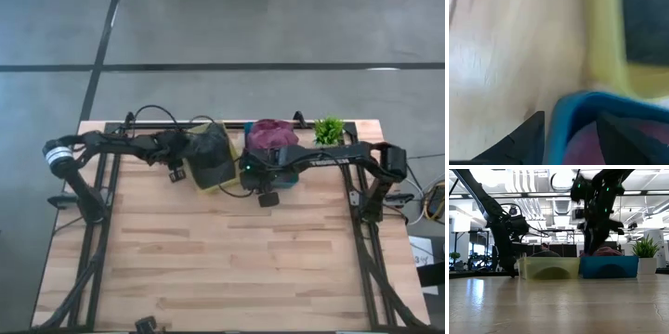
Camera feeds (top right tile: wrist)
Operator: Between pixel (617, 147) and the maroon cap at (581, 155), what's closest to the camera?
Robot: pixel (617, 147)
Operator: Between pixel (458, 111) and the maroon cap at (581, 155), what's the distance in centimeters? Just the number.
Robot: 10.6
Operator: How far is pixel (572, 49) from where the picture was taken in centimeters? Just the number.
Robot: 17.9
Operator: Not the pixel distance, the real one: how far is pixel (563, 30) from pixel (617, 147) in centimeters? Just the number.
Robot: 12.4
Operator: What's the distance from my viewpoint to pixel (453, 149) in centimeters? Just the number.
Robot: 15.9
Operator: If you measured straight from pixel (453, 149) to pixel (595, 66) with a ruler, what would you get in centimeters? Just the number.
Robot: 14.3
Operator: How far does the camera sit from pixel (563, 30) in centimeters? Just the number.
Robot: 17.5
